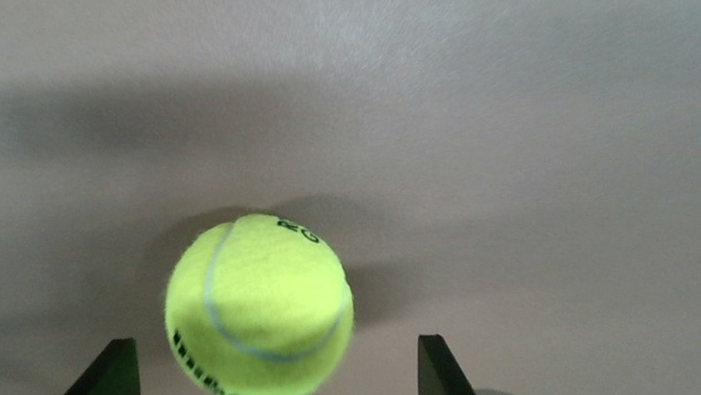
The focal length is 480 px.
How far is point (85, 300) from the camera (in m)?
0.201
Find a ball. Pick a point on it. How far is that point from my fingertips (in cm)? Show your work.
Where the fingertips would meet: at (279, 347), depth ~ 16.4 cm
Ball: at (261, 310), depth ~ 14.6 cm
Forward = object depth - fingertip depth = 14.6 - 16.4 = -1.8 cm
Right of the fingertips ~ -0.4 cm
Down from the fingertips ~ -1.8 cm
Total distance = sqrt(forward**2 + right**2 + down**2) = sqrt((-1.8)**2 + (-0.4)**2 + (-1.8)**2) = 2.6 cm
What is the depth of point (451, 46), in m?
0.192
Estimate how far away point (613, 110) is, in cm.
20.4
